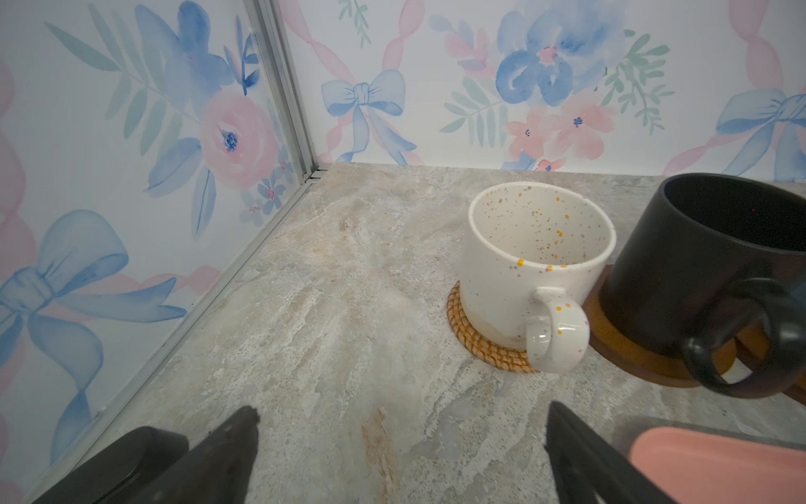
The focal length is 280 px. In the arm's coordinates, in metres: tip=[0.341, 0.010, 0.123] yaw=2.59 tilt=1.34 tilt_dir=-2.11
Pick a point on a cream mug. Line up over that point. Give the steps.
Cream mug: at (502, 279)
Where the gripper would land: (410, 502)
Offset right in the image: about 0.063 m
Offset up in the image: about 0.082 m
Image right, in the arm's axes = (cos(yaw), sin(yaw)) = (cos(2.59), sin(2.59)) = (-0.852, 0.524)
Image up, in the arm's axes = (-sin(yaw), cos(yaw)) = (-0.524, -0.852)
Move = offset right * image right + offset up * image up = 0.063 * (-0.852, 0.524) + 0.082 * (-0.524, -0.852) = (-0.097, -0.037) m
New position = tip + move = (0.341, 0.010) + (-0.097, -0.037) = (0.244, -0.027) m
Distance to move = sqrt((-0.097)^2 + (-0.037)^2) = 0.104 m
Lined up to begin with (within 0.02 m)? 0.104 >= 0.02, so no
